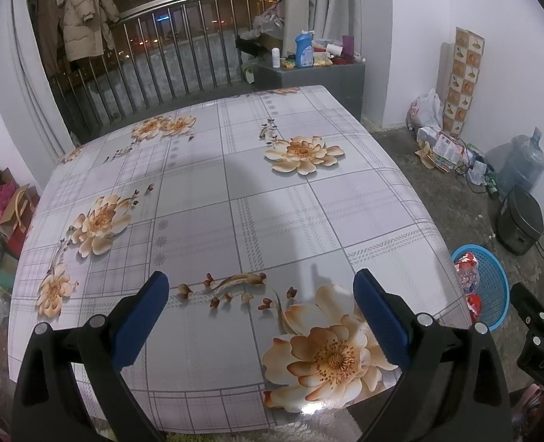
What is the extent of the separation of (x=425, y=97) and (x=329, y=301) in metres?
1.52

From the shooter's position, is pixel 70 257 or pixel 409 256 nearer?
pixel 409 256

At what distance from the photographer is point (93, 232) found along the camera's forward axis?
255 mm

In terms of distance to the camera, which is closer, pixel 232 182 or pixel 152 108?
pixel 232 182

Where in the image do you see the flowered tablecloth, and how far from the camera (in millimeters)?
(230, 203), 268 millimeters

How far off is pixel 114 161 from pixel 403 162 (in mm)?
1213

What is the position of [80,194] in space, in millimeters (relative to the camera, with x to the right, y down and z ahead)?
(-351, -44, 317)

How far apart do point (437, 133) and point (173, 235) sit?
4.683 ft

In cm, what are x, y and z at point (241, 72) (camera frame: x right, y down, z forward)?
(-29.7, -152.7, 201.5)

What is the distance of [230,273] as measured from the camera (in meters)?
0.21

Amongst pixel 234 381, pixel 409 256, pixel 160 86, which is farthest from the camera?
pixel 160 86

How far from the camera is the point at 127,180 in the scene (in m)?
0.32

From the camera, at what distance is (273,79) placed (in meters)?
0.97

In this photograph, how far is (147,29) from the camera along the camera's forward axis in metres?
1.37

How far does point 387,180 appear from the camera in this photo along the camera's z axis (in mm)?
274

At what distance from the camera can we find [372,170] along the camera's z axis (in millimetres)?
287

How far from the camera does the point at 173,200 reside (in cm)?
28.1

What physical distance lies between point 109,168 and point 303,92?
1.453 ft
